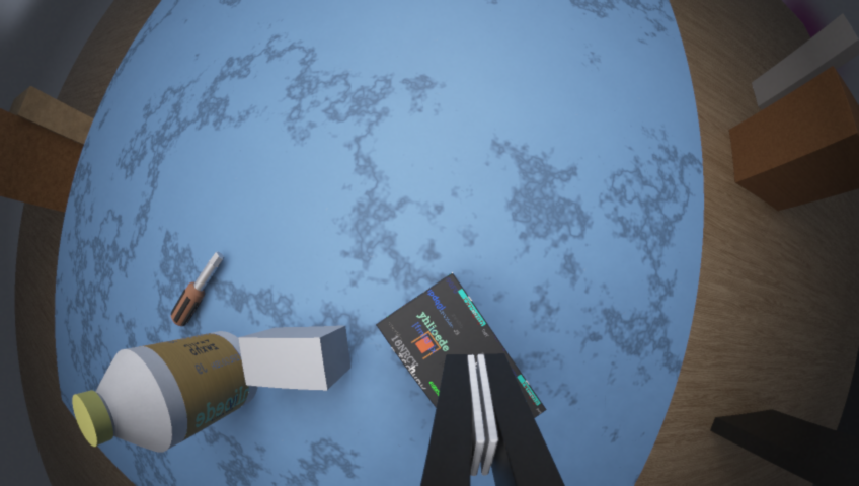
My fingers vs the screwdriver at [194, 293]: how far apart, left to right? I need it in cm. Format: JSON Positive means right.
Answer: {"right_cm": -21.6}
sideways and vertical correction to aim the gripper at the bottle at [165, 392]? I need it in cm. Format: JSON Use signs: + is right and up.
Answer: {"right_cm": -16.4, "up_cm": -5.8}
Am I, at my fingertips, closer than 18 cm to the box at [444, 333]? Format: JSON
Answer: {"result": true}
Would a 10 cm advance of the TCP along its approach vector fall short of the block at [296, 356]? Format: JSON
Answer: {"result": false}
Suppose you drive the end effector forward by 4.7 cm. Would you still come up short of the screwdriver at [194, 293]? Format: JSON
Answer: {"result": true}
